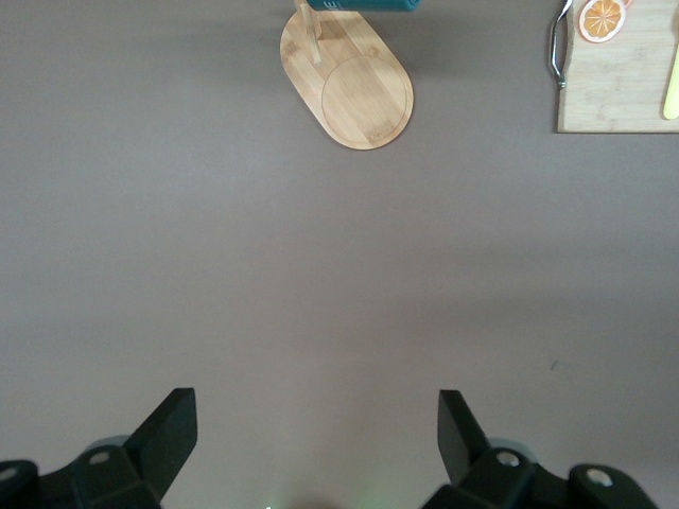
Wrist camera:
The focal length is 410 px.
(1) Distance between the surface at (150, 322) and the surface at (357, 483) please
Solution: 42.4 cm
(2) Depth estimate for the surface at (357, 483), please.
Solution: 67.5 cm
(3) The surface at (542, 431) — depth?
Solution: 65.5 cm
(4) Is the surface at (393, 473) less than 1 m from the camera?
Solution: Yes
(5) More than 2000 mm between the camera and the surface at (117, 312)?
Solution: No
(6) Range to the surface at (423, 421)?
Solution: 65.7 cm
